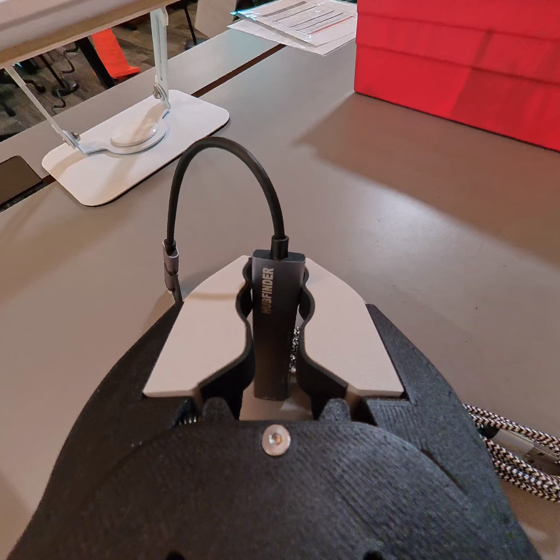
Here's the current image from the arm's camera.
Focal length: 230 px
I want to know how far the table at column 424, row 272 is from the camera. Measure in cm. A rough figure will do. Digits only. 19
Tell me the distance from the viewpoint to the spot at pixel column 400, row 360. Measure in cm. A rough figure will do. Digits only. 7
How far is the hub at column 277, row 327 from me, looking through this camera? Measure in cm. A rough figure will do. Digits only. 11
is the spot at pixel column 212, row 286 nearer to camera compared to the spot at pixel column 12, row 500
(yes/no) yes
